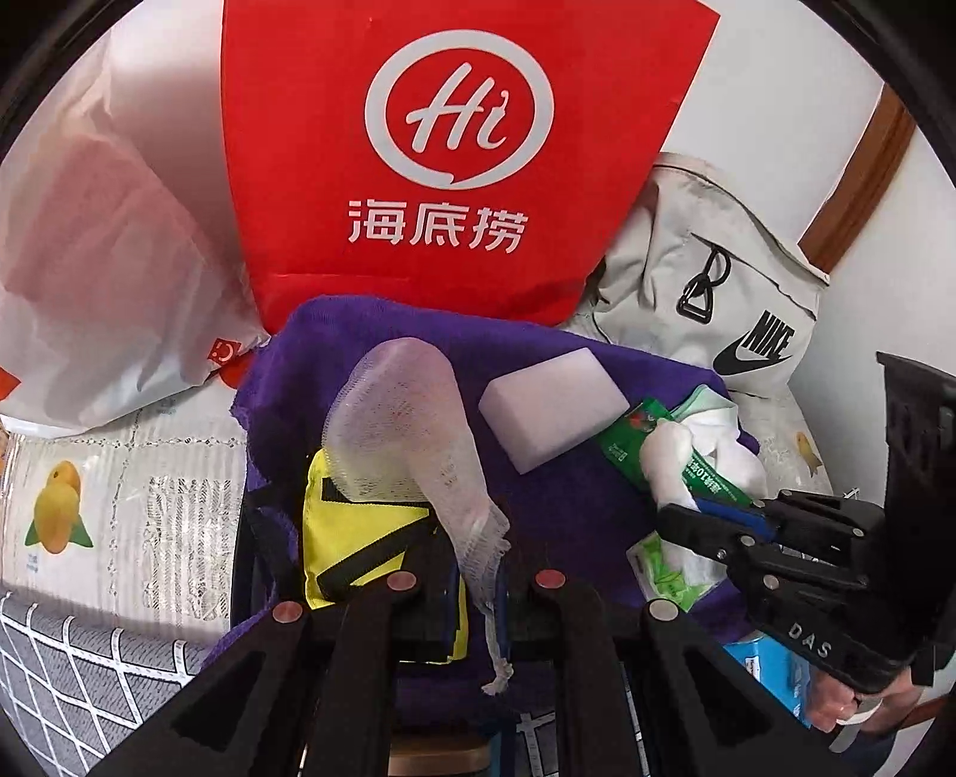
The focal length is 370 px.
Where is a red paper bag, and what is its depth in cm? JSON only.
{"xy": [454, 150], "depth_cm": 14.0}
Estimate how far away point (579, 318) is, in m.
0.31
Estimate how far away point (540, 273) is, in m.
0.22
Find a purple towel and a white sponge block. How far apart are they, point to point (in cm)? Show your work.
Purple towel: at (556, 508), depth: about 20.4 cm
White sponge block: at (553, 407), depth: about 20.1 cm
Offset across the image: about 5.9 cm
Depth offset = 20.4 - 20.1 = 0.3 cm
Distance = sqrt(offset across the image^2 + depth offset^2) = sqrt(5.9^2 + 0.3^2) = 5.9 cm
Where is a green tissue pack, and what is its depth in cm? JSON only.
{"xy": [627, 445], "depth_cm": 22.8}
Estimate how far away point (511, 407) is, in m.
0.20
